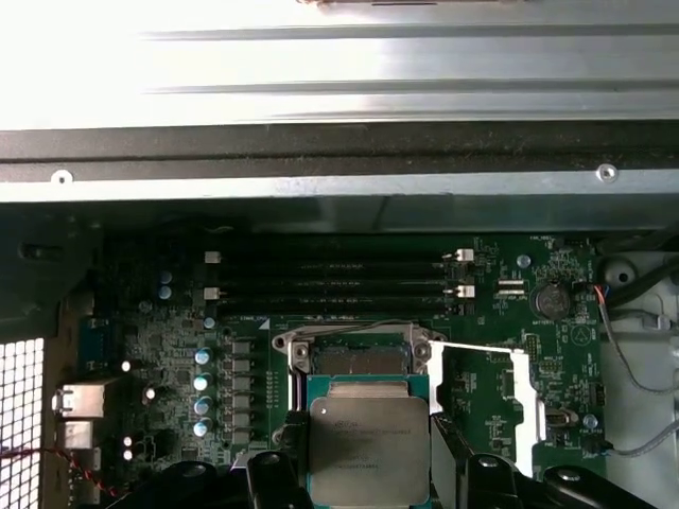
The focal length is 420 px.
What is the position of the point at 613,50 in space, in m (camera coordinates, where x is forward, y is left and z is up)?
(0.279, -0.184, 0.141)

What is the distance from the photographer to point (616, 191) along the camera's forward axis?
0.104m

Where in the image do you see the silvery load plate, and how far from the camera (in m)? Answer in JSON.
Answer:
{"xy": [486, 395], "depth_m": 0.246}

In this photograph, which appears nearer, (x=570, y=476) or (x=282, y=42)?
(x=570, y=476)

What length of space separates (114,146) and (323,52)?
21.4 centimetres

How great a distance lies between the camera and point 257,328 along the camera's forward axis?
0.250 m

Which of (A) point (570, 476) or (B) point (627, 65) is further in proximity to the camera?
(B) point (627, 65)

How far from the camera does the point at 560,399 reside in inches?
9.69

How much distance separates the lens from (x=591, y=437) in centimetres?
24.2

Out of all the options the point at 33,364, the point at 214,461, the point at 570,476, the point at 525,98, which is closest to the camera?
the point at 570,476

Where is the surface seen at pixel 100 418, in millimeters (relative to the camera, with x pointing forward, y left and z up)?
(225, 130, -86)

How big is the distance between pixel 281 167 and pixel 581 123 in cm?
7.6

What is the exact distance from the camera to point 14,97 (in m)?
0.281

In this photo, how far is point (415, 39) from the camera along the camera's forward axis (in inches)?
11.11

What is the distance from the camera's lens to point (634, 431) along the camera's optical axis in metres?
0.259

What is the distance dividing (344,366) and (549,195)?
0.547 feet

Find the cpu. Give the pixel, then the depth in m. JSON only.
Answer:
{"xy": [369, 448], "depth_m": 0.144}

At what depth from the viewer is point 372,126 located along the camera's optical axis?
0.104 meters

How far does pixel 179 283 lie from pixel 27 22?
216 millimetres
